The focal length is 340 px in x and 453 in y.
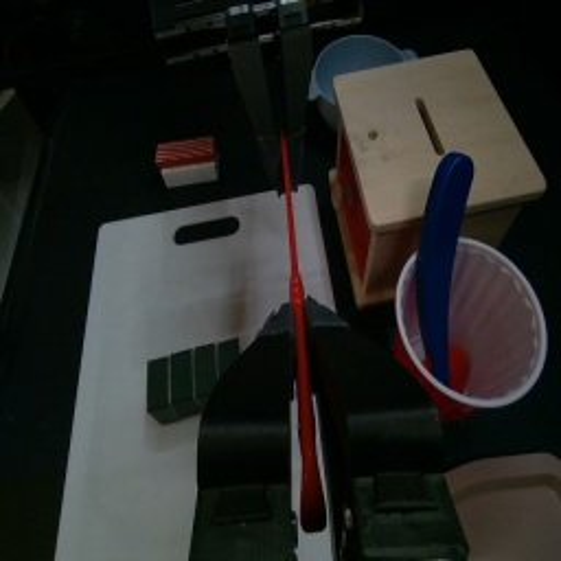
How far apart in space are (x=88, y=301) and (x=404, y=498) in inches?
15.62

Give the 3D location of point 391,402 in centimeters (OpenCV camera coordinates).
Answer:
(2.4, 2.0, 7.5)

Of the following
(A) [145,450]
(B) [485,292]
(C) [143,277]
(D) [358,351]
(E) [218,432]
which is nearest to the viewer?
(E) [218,432]

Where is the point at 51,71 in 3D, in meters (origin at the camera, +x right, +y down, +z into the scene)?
(-0.364, -0.247, 0.533)

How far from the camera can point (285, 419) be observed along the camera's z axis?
0.242ft

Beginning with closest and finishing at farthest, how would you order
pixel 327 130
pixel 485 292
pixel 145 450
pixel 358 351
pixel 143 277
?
1. pixel 358 351
2. pixel 485 292
3. pixel 145 450
4. pixel 143 277
5. pixel 327 130

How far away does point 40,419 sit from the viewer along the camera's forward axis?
13.16 inches

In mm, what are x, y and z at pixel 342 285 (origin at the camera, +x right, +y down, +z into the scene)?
(64, 4, 366)

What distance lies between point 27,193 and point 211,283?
283 mm

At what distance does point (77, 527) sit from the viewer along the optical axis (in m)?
0.29

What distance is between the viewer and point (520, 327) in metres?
0.24

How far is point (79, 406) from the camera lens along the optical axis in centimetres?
33.6

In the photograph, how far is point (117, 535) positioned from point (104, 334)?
5.91 inches

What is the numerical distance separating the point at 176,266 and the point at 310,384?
0.32 m

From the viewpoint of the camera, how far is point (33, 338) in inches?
14.54

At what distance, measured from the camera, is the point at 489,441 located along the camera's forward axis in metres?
0.30

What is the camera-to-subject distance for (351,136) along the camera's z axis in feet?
0.99

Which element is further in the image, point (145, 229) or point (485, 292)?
point (145, 229)

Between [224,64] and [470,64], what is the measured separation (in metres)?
0.35

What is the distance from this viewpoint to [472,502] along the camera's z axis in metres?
0.28

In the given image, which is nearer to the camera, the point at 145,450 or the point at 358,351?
the point at 358,351

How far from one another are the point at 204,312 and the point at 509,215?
0.29 metres
